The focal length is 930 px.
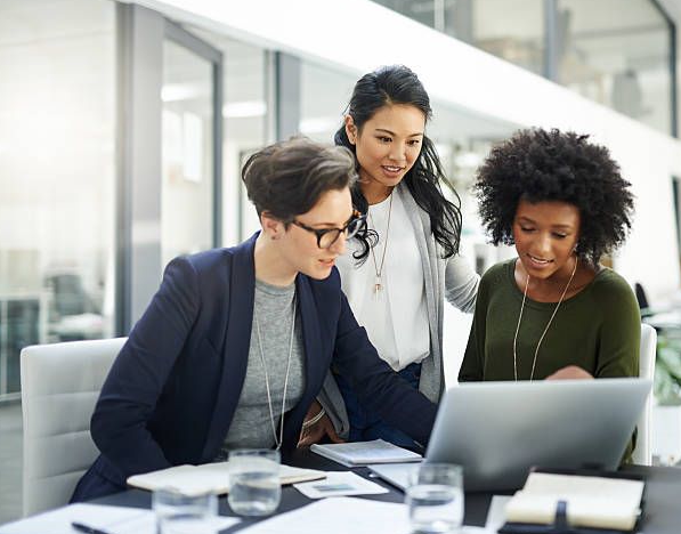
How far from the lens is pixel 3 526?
1.40 metres

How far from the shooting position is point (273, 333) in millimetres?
1891

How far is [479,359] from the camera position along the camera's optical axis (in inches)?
82.4

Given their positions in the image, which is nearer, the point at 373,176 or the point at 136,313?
the point at 373,176

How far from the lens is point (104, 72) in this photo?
3488 millimetres

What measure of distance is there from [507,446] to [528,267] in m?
0.52

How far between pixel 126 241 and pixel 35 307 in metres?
0.40

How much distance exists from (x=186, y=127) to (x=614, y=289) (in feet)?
8.80

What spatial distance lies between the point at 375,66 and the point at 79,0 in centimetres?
152

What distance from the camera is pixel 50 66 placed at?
3.38 m

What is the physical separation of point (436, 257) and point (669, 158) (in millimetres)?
8022

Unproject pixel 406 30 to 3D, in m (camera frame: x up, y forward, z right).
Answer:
(1.18, 4.62, 0.33)

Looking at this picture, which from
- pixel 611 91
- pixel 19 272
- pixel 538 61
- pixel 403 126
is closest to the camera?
pixel 403 126

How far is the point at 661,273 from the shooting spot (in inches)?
345

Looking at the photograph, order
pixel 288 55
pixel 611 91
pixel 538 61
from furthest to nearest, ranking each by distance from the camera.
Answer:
pixel 611 91 > pixel 538 61 > pixel 288 55

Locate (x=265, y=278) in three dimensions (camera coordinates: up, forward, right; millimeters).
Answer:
(-24, 1884, -153)

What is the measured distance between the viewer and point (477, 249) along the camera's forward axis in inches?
202

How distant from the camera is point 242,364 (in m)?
1.81

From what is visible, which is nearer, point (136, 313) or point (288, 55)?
point (136, 313)

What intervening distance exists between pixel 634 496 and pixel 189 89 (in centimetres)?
324

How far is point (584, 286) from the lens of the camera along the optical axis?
75.5 inches

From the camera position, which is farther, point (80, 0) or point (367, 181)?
point (80, 0)

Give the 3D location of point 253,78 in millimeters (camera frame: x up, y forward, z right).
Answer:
(910, 4472, -418)
